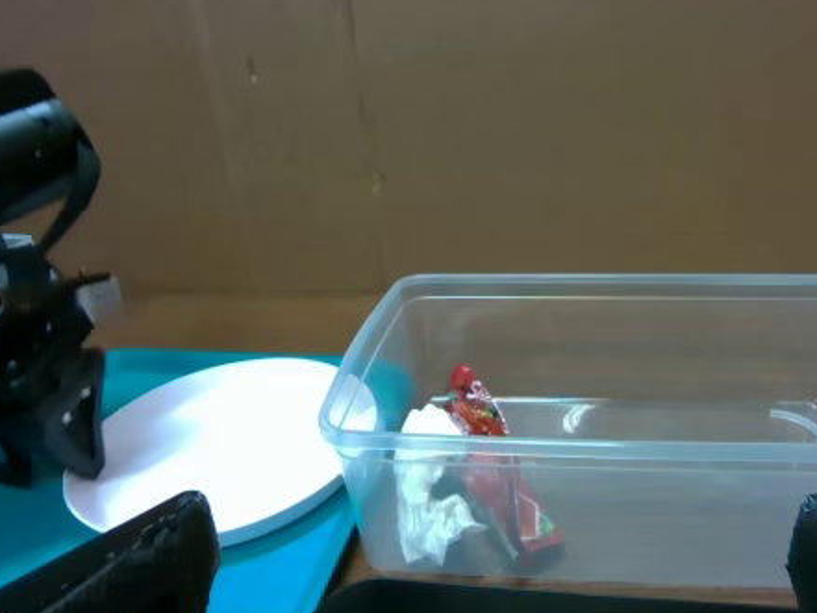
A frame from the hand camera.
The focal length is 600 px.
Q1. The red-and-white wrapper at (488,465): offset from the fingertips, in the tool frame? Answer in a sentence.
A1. You'd move 0.6 cm to the left, 10.1 cm down and 13.7 cm forward.

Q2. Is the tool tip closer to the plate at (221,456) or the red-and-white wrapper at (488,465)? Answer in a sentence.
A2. Looking at the plate at (221,456) and the red-and-white wrapper at (488,465), the one closer to the robot's fingers is the red-and-white wrapper.

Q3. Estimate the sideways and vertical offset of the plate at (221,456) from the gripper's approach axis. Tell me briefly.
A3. Go 18.5 cm to the left and 18.3 cm down.

